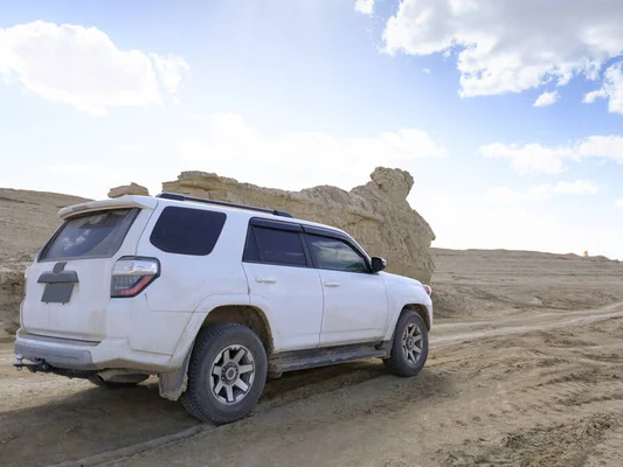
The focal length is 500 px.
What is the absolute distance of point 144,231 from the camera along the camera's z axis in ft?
13.5

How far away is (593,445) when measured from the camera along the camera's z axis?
3.90 meters

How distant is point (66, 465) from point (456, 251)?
54466mm

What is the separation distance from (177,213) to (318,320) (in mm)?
1822

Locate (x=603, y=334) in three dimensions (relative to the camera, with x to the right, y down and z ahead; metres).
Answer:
(6.36, 2.20, 10.79)

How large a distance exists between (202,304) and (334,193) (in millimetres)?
14398

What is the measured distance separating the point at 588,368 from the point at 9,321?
439 inches

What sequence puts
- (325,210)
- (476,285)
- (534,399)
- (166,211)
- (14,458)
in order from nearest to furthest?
(14,458)
(166,211)
(534,399)
(325,210)
(476,285)

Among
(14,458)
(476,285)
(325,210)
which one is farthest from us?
(476,285)

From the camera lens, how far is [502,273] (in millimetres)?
41989

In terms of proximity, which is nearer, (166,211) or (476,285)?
(166,211)

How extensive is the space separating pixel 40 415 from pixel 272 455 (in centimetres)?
226

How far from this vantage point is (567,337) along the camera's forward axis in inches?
391

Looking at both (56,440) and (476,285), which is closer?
(56,440)

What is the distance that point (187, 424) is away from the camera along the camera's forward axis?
4.35 meters

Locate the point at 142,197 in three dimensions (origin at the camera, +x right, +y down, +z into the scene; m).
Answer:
(-1.43, -0.30, 4.29)

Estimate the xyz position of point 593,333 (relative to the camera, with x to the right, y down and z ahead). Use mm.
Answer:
(6253, 2219, 11015)

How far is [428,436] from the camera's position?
163 inches

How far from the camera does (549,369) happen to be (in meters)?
6.43

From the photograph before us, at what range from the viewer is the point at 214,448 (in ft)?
12.5

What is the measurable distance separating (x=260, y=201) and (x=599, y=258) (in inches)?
2137

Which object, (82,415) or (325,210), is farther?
(325,210)

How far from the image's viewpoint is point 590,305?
74.0 ft
